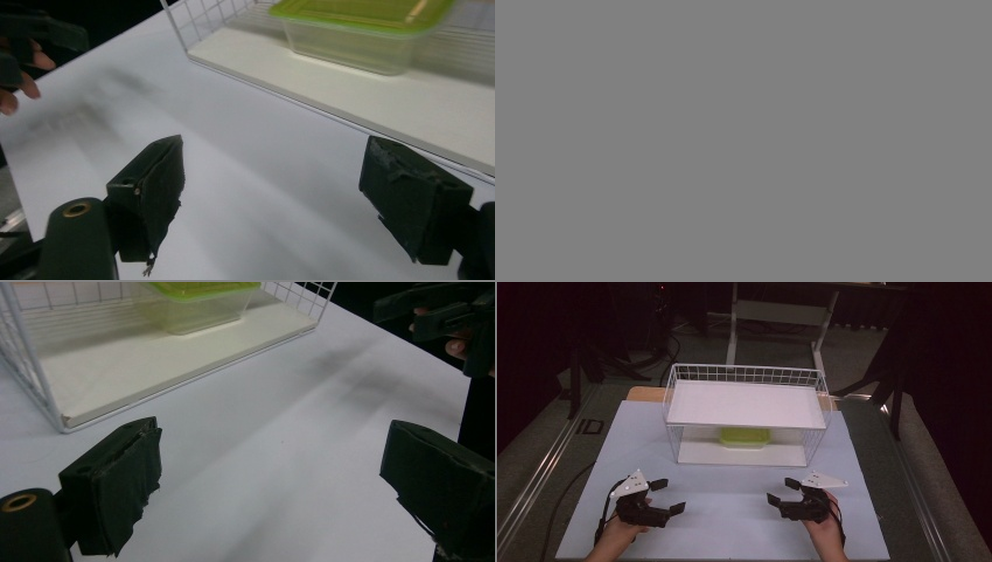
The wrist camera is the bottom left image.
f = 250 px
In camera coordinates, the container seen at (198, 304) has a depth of 27.8 centimetres.
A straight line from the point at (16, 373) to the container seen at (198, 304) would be 17.9 centimetres long.
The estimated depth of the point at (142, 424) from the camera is 8.8 centimetres.
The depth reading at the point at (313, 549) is 17.1 centimetres.
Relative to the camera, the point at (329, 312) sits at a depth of 51.1 centimetres.
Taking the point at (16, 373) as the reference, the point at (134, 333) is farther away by 5.9 centimetres.
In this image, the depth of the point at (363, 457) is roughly 24.6 centimetres.
